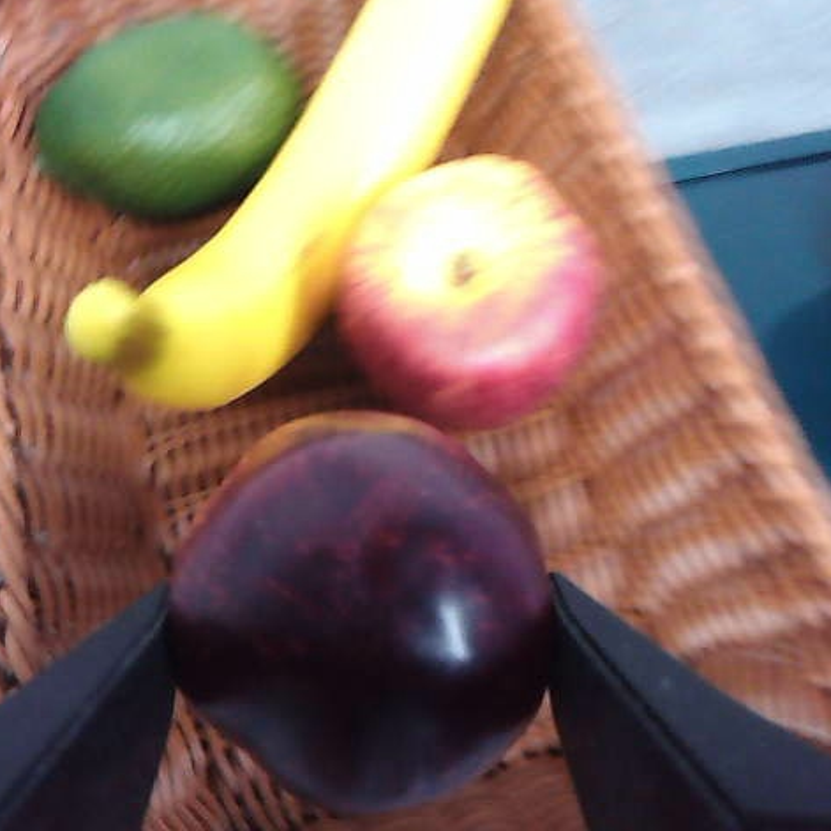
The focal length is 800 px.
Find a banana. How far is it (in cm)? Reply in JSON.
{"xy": [300, 216], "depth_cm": 22.3}
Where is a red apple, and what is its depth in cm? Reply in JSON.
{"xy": [471, 288], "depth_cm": 19.5}
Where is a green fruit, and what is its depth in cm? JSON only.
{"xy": [168, 113], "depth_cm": 23.1}
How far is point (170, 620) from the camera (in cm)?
10.9
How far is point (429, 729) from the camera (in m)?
0.093
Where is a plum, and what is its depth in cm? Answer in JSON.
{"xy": [355, 609], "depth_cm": 9.4}
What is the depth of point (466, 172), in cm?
20.3
